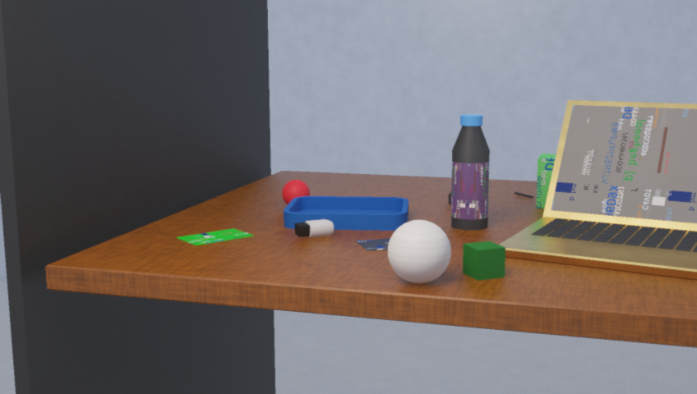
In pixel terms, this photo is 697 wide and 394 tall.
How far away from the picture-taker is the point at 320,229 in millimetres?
1143

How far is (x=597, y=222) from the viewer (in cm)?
117.9

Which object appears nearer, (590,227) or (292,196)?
(590,227)

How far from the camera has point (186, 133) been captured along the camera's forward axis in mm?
1394

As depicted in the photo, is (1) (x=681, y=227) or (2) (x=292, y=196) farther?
(2) (x=292, y=196)

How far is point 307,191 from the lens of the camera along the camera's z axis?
52.70 inches

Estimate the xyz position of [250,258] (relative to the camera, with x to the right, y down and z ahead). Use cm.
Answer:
(-11.6, 7.3, 104.0)

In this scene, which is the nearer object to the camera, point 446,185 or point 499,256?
point 499,256

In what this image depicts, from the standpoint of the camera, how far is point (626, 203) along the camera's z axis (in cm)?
117.5

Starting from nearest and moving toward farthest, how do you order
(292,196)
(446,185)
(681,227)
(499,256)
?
(499,256), (681,227), (292,196), (446,185)

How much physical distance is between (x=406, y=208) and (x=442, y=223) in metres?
0.06

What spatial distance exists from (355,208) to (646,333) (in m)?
0.56

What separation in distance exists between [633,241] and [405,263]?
32.4cm

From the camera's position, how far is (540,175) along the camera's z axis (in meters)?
1.33

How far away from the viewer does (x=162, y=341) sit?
1.35m

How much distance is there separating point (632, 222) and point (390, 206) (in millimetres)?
345

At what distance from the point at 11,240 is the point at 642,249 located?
727 millimetres

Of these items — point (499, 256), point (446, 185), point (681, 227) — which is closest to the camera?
point (499, 256)

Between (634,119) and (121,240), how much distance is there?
2.343ft

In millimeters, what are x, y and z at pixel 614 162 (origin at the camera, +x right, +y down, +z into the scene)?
(364, -48, 1208)

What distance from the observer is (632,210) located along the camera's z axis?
3.832ft

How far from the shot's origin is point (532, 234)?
3.623 feet

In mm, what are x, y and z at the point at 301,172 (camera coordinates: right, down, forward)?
(-91, -47, 1697)
